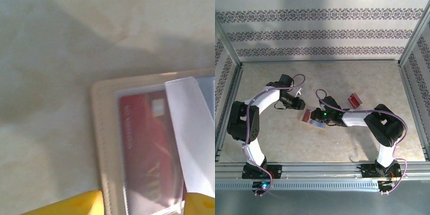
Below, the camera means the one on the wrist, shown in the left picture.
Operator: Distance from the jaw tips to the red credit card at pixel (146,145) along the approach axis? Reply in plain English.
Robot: Along the gripper's pointing direction, the red credit card at pixel (146,145) lies ahead of the fingertips by 6.7 centimeters.
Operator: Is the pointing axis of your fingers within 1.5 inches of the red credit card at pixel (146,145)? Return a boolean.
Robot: True
